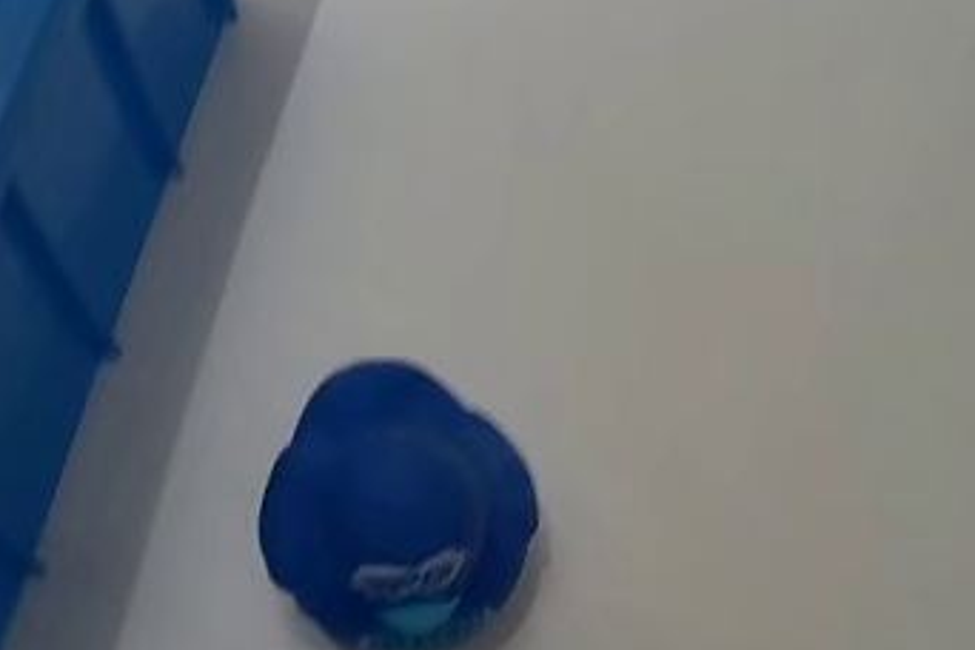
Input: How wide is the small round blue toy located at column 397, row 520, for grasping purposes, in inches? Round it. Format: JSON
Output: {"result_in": 2}
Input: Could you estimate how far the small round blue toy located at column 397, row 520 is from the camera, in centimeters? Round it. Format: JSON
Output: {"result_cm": 17}
